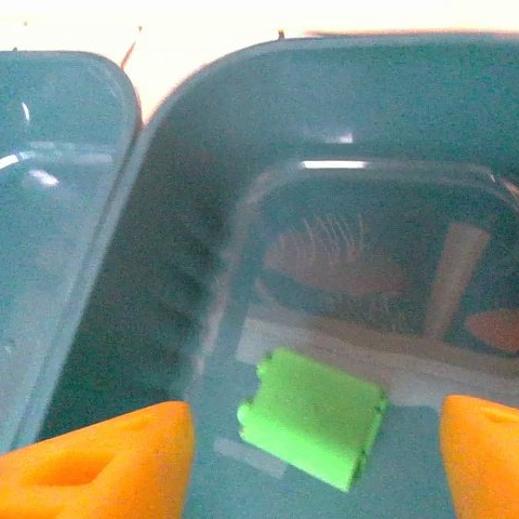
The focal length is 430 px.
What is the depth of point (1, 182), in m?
0.24
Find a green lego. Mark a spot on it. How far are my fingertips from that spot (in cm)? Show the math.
Where the fingertips would meet: pixel (314, 421), depth ≈ 9.3 cm
Green lego: pixel (309, 415), depth ≈ 13.4 cm
Forward = object depth − fingertip depth = 13.4 − 9.3 = 4.1 cm
Right of the fingertips ≈ 0.0 cm
Down from the fingertips ≈ 1.3 cm
Distance = √(forward² + right² + down²) = √(4.1² + 0.0² + 1.3²) = 4.3 cm
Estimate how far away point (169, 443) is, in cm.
7.9
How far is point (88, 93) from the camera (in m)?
0.19
